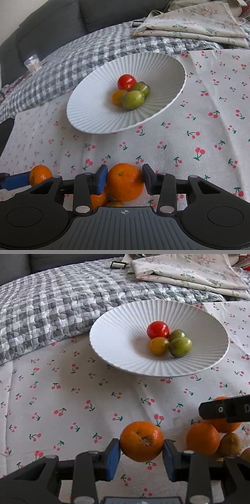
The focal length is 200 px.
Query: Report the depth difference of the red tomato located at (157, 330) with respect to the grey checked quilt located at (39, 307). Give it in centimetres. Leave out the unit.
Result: -5.3
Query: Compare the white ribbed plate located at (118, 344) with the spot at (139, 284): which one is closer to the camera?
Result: white ribbed plate located at (118, 344)
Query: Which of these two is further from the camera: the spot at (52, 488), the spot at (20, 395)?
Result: spot at (20, 395)
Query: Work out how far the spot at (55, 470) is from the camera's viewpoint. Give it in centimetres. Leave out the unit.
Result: 7.9
